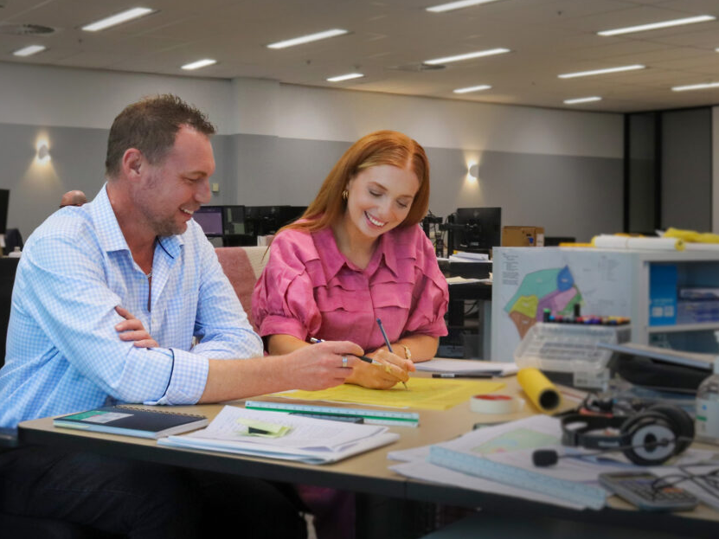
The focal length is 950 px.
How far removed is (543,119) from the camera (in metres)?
15.1

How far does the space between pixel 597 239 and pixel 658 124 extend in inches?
602

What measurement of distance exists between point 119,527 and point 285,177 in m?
11.0

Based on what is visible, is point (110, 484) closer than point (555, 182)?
Yes

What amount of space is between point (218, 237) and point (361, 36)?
2.96m

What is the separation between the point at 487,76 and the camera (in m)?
11.9

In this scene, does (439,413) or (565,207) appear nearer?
(439,413)

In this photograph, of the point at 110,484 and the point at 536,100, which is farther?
the point at 536,100

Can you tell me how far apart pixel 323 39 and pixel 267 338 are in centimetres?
787

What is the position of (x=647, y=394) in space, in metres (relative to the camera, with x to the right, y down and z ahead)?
(0.32, 0.14, 1.06)

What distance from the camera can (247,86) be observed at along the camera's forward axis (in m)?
12.0

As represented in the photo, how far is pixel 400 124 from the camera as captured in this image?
13604mm

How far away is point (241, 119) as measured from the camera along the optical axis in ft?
39.2

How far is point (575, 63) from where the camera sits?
1104cm

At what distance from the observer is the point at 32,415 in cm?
172

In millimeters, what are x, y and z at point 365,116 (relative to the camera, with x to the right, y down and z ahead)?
(85, -2152, 13340)

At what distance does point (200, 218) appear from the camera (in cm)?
768

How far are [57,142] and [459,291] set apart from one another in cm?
781

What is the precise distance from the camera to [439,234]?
6.94 m

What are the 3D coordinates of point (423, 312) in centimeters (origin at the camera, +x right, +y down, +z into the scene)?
(16, 11, 232)

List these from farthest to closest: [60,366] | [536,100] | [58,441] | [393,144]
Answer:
[536,100]
[393,144]
[60,366]
[58,441]

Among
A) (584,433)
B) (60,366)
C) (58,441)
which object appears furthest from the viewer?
(60,366)

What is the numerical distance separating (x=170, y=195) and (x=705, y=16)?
7903mm
